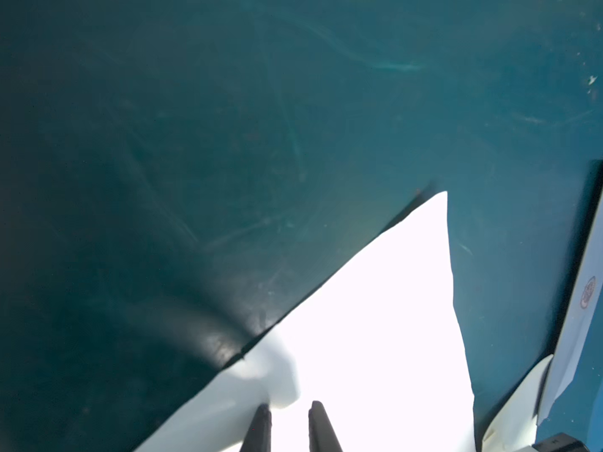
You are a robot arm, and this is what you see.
Operator: How much further from the camera does the surface at (330, 253) appear to be than the surface at (220, 173)?
Robot: ~2.4 cm
Operator: How much further from the camera does the surface at (439, 421) appear to be than the surface at (259, 254)?
Robot: ~8.2 cm
Operator: How much further from the camera does the surface at (334, 388) appear to be than the surface at (95, 440)?
Robot: ~4.2 cm
Operator: camera to the surface at (30, 271) distance pls
Robot: ~5.4 cm
Operator: For the log: distance between the surface at (220, 173) and the surface at (95, 440)?
Robot: ~7.0 cm
